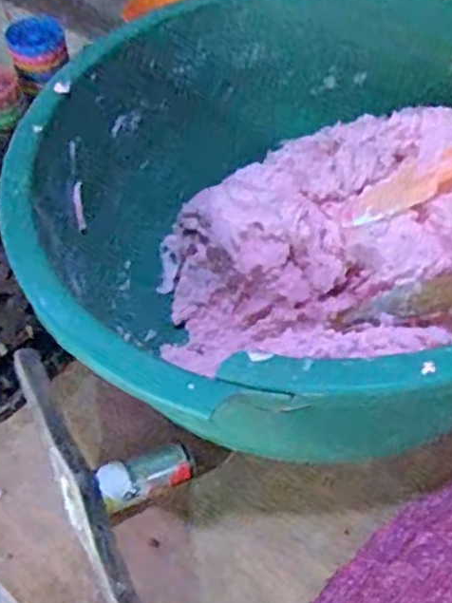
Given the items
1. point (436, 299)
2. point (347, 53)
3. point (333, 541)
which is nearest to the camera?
point (436, 299)

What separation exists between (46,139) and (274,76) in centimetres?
26.2

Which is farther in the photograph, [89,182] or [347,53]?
[347,53]

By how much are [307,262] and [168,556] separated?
26.0cm

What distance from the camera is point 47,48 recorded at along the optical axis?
82.5 cm

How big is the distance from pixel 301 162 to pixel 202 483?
30.0cm

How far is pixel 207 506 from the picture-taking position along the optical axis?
1.702ft

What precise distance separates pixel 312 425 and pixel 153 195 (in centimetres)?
34.7

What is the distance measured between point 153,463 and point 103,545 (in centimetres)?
7.2

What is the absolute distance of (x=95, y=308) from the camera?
21.23 inches

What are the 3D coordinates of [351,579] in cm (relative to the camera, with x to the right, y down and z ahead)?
(8.8, 19.5, 46.2)

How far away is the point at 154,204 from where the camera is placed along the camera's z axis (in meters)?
0.685

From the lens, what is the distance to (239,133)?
2.350 feet

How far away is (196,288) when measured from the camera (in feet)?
1.991

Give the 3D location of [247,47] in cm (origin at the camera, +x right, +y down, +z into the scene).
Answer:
(2.1, -23.6, 66.4)

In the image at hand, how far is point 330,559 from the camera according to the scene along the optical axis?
474mm

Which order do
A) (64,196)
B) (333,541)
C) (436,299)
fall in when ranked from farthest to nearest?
(64,196) → (333,541) → (436,299)

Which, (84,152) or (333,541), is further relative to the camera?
(84,152)

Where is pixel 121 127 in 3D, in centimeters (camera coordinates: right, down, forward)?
(-9.0, -15.0, 62.3)

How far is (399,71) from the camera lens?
25.87 inches

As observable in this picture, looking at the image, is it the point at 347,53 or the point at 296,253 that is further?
the point at 347,53

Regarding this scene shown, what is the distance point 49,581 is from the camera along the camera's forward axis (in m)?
0.486

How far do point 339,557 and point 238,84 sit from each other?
45.0 cm
